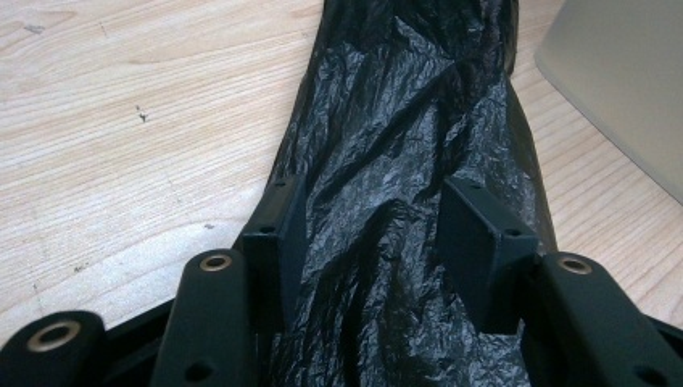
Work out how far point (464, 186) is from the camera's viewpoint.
The distance between the lens and point (464, 186) is 9.3 centimetres.
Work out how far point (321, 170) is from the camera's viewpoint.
The distance between the lens and point (321, 170) is 14.8 centimetres.
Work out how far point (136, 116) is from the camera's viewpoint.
The distance between the lens and point (136, 116) is 16.4 centimetres.
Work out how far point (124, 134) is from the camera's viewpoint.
The distance between the lens and point (124, 134) is 15.9 centimetres.
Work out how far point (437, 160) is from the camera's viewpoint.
The distance between the lens and point (437, 160) is 14.7 centimetres.
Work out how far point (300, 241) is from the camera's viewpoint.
The distance between the lens and point (300, 241) is 9.4 centimetres.
